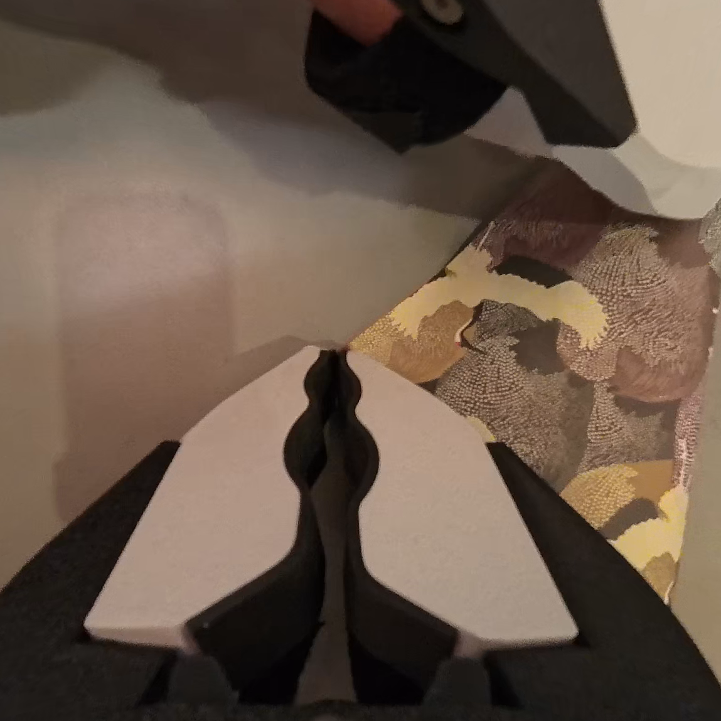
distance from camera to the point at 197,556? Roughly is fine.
3in
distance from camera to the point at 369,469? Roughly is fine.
3in
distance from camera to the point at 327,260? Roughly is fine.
6in
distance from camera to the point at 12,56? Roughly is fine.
6in
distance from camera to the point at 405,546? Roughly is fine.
3in
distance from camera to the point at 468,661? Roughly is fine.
2in
